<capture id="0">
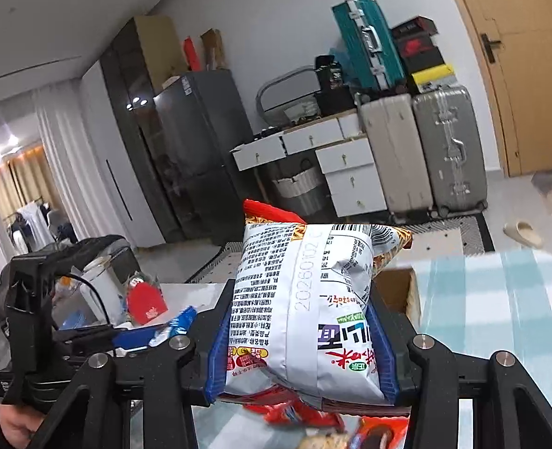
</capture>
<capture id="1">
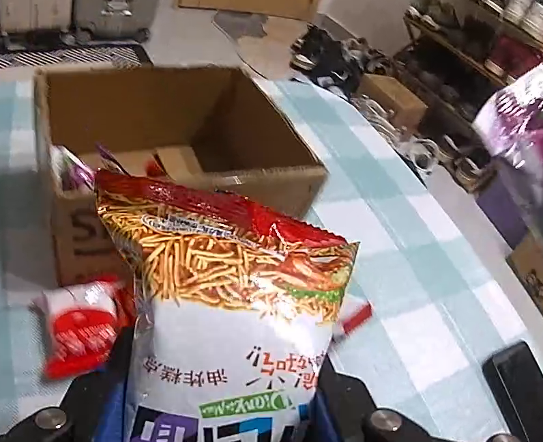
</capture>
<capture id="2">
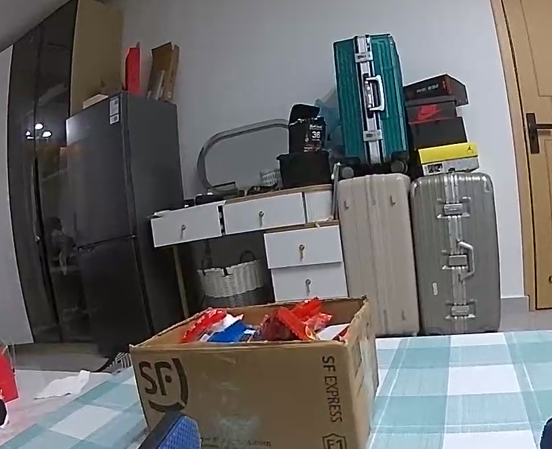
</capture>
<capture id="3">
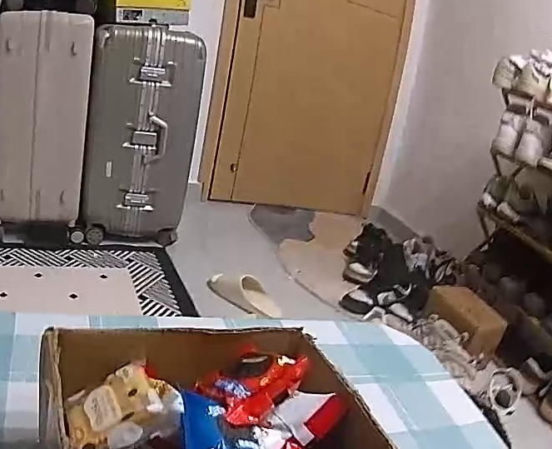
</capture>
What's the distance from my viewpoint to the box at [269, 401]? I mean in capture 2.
Roughly 0.29 m from the viewpoint.

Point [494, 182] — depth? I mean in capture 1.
I'd say 1.48 m.

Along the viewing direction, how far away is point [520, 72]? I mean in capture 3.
Roughly 1.62 m.

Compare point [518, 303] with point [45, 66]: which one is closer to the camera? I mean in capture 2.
point [518, 303]

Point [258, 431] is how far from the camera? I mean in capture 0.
Maybe 0.29 m.

